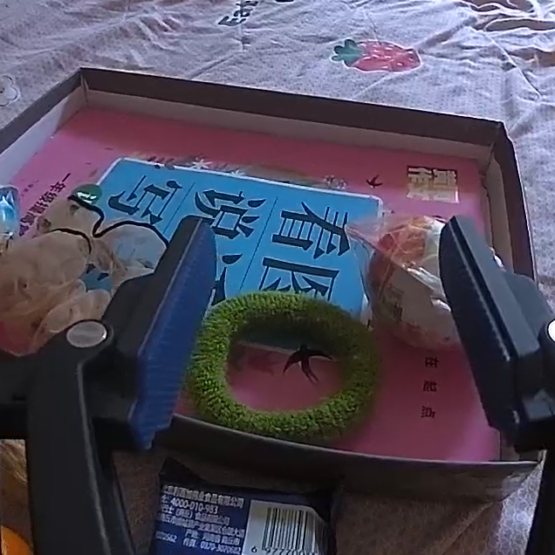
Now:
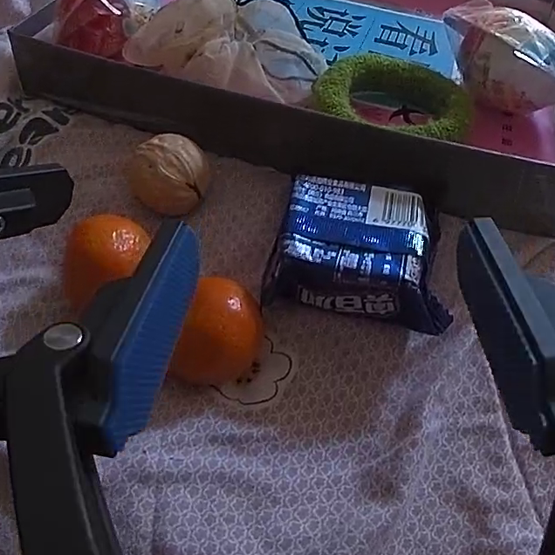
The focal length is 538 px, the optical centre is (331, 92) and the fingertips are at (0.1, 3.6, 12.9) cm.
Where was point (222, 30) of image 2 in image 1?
[69, 289]
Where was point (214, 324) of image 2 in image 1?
out of view
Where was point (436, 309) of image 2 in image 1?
out of view
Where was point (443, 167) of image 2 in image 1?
[339, 465]
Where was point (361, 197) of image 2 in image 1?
[238, 516]
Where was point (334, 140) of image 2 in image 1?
[205, 440]
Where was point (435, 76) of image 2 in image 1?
[337, 315]
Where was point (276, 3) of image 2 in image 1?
[143, 221]
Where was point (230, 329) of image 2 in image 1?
out of view
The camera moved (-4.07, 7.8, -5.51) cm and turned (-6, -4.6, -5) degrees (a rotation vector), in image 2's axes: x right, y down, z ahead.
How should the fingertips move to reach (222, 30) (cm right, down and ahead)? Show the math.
In image 1: (69, 289)
Lens distortion: too large to triangulate
Depth by eye ≈ 25.2 cm
Right of the camera = (x − centre x) × depth ÷ focal length = (222 − 331) × 25.2 ÷ 538 = -5.1 cm
Down from the camera = (y − centre y) × depth ÷ focal length = (30 − 92) × 25.2 ÷ 538 = -2.9 cm
From the fingertips = (right, down, depth) − fingertips = (-5.1, -2.9, 25.2) − (0.1, 3.6, 12.9) = (-5.2, -6.5, 12.3) cm
Between the fingers? no
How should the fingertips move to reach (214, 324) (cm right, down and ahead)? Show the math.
In image 1: out of view, so can't triangulate
Depth by eye ≈ 15.6 cm
Right of the camera ≈ -3.7 cm
Down from the camera ≈ 7.3 cm
From the fingertips = (right, down, depth) − fingertips = (-3.7, 7.3, 15.6) − (0.1, 3.6, 12.9) = (-3.8, 3.7, 2.7) cm
Between the fingers? no
